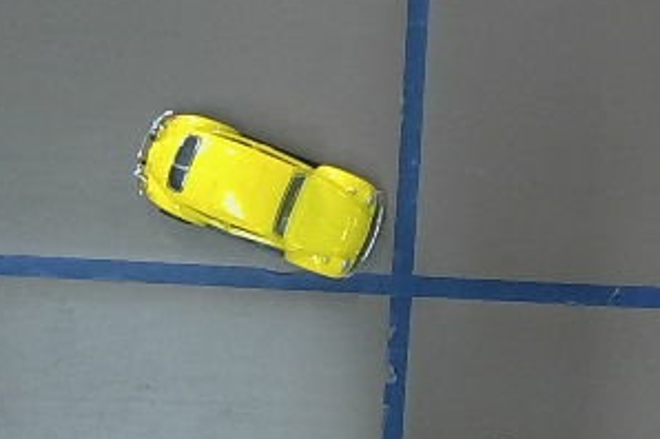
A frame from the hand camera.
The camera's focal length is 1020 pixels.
Q1. Determine the length of the car.
A1. ~11.6 cm

Q2. Work out how far the car is from the camera's viewpoint.
A2. ~44.7 cm

Q3. the car broader than 2 cm
Answer yes or no.
A3. yes

